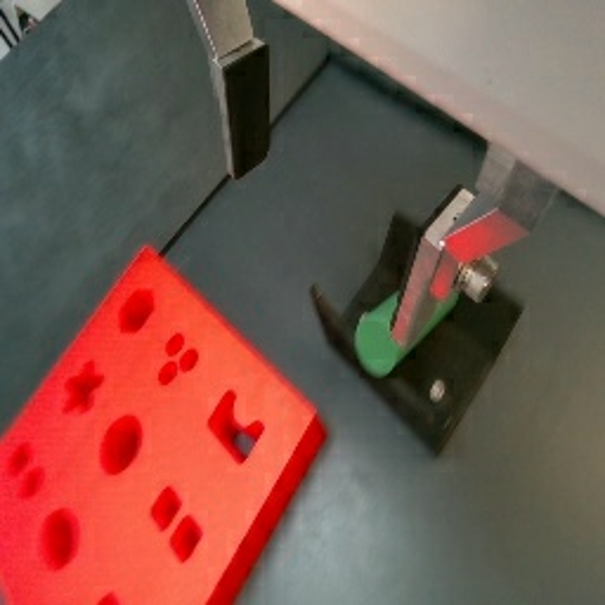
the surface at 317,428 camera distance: 292 millimetres
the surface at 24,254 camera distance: 385 millimetres
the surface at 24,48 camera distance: 370 millimetres
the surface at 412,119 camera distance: 418 millimetres
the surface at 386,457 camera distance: 298 millimetres
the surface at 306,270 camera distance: 381 millimetres
